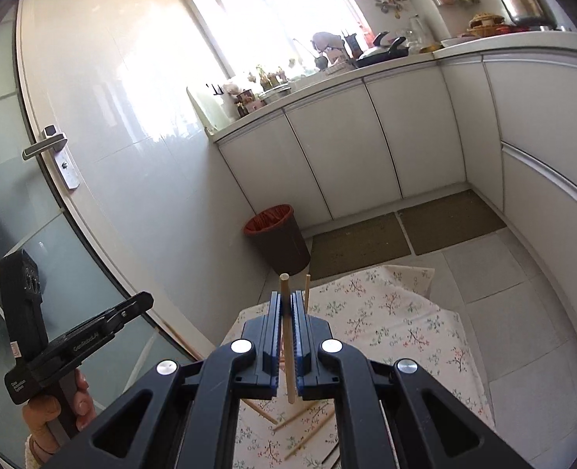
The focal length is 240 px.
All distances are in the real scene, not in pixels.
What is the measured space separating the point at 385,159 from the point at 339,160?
23.0 centimetres

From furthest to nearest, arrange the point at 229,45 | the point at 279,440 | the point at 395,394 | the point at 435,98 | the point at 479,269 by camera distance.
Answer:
the point at 229,45
the point at 435,98
the point at 479,269
the point at 279,440
the point at 395,394

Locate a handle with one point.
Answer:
(47, 145)

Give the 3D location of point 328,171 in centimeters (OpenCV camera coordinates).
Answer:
(20.3, -31.7, 117.3)

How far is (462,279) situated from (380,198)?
2.075 ft

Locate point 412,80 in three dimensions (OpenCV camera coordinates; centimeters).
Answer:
(56.5, -70.9, 82.9)

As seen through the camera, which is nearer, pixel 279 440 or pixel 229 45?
pixel 279 440

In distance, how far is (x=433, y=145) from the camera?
977 millimetres

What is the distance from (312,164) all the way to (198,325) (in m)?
0.894

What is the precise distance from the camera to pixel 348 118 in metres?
1.003

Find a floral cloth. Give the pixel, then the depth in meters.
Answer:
(408, 334), 0.420 meters

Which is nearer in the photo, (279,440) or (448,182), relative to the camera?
(279,440)

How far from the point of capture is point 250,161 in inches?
47.69

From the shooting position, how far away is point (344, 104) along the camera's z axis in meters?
0.970

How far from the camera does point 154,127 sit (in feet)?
2.584

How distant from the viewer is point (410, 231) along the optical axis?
3.505 feet

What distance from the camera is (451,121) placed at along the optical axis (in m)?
0.882

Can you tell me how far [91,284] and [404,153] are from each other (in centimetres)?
129.3

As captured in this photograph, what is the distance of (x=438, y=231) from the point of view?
38.18 inches
